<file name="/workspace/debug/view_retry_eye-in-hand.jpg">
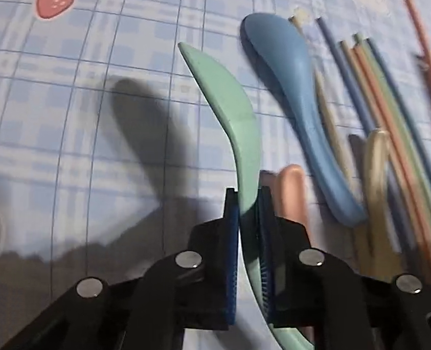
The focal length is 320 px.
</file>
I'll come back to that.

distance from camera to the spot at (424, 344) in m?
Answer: approx. 0.047 meters
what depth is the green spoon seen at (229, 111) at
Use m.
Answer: approx. 0.112 meters
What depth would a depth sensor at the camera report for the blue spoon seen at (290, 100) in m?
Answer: approx. 0.177 meters
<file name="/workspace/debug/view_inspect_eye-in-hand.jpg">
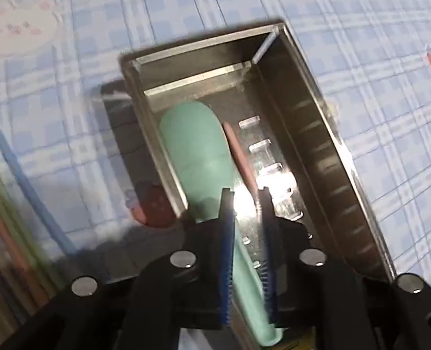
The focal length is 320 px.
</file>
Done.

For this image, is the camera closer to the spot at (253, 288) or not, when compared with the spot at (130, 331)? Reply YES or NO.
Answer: NO
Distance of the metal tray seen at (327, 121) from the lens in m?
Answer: approx. 0.161 meters
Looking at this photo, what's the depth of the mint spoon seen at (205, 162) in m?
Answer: approx. 0.158 meters
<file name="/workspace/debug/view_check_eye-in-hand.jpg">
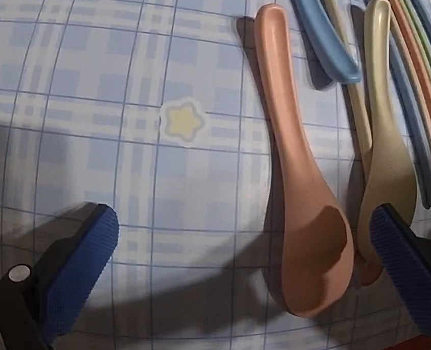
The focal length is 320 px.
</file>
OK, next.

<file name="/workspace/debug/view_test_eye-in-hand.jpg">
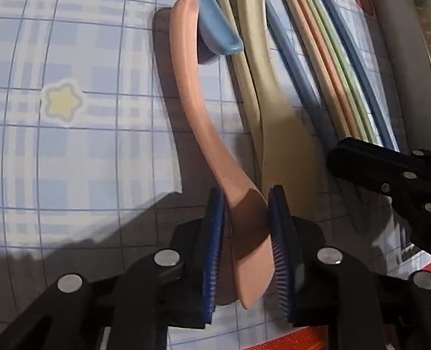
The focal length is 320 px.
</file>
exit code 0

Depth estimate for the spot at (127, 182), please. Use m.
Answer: approx. 0.133 meters
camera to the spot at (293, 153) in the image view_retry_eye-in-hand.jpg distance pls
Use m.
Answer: approx. 0.176 meters
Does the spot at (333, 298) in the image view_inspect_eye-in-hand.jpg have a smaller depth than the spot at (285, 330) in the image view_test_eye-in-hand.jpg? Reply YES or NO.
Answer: YES
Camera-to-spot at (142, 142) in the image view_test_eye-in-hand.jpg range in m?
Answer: approx. 0.137 meters
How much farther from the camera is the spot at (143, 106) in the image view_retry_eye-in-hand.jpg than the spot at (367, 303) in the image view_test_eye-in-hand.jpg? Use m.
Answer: 0.090 meters
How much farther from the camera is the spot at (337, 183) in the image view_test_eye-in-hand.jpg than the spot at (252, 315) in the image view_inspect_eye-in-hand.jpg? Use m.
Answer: 0.039 meters
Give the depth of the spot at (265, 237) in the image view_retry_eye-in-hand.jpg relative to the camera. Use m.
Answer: approx. 0.092 meters
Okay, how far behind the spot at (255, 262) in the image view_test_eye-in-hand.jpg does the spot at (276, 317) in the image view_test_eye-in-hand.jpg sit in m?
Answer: approx. 0.026 meters
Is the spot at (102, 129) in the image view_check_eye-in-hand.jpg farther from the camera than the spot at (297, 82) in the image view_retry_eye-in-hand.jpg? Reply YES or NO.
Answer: NO
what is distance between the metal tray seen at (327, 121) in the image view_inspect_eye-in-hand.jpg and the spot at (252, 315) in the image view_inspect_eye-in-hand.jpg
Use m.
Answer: approx. 0.108 meters
